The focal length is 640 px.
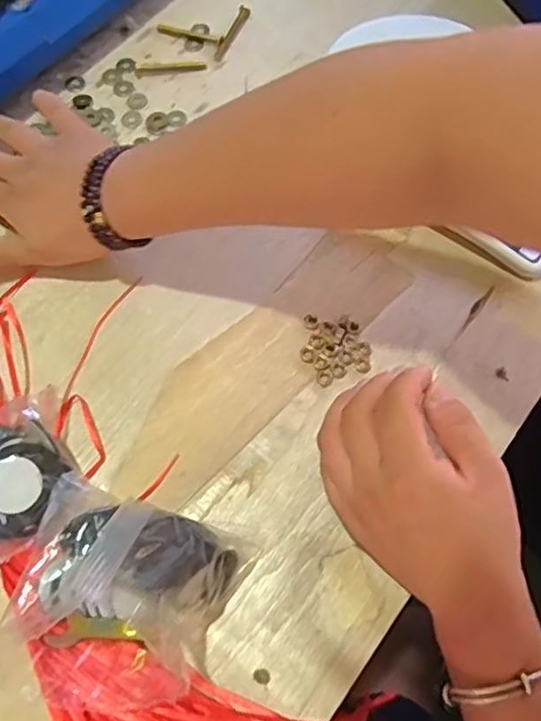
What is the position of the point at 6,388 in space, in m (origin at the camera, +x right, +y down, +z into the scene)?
(-0.168, 0.018, 0.405)

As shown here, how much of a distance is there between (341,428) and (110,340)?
0.168 m

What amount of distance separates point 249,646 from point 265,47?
0.445 m

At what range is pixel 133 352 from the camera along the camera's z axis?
0.416 meters

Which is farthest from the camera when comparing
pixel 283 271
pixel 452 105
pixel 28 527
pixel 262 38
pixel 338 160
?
pixel 262 38

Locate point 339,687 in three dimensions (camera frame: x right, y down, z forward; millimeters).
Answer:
(36, 172, 343)

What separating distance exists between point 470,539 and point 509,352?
0.149 metres

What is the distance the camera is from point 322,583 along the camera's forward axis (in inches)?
14.26

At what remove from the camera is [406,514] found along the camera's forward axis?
310mm

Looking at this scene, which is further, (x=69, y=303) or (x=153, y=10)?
(x=153, y=10)

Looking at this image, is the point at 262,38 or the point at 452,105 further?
the point at 262,38

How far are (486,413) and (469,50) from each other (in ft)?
0.734

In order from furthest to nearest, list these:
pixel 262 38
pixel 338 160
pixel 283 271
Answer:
pixel 262 38 > pixel 283 271 > pixel 338 160

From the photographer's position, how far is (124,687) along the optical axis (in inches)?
12.66

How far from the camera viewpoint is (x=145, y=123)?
1.602 feet

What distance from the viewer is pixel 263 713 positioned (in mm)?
336

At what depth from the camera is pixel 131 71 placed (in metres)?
0.505

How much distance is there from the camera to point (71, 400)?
1.314 ft

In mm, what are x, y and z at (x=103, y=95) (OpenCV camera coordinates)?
(-134, -211, 499)

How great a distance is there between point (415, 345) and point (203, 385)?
0.463 feet

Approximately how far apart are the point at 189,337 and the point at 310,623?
0.617 ft

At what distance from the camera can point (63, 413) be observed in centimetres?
39.8

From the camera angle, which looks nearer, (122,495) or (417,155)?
(417,155)
